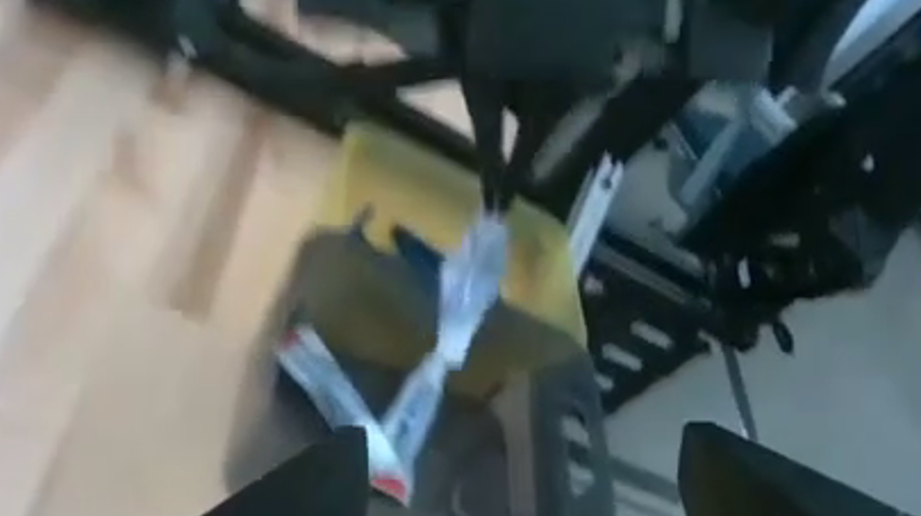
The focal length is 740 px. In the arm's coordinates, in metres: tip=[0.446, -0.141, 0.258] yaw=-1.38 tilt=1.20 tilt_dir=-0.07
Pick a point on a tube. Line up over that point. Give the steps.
Tube: pixel (474, 283)
Going straight down, the gripper lands: below the picture
Offset right in the picture ≈ 0.080 m
Offset up in the picture ≈ 0.202 m
Picture right, in the arm's axes = (cos(yaw), sin(yaw)) = (cos(-1.38), sin(-1.38)) = (0.190, -0.982)
Picture up, in the arm's axes = (-sin(yaw), cos(yaw)) = (0.982, 0.190)
Move = offset right × picture right + offset up × picture up = 0.080 × (0.190, -0.982) + 0.202 × (0.982, 0.190) = (0.214, -0.040) m
Target = tip + move = (0.446, -0.141) + (0.214, -0.040) = (0.660, -0.181) m
Length of the move = √(0.214² + (-0.040)²) = 0.218 m
Lined up before moving (within 0.02 m)? 0.218 ≥ 0.02, so no
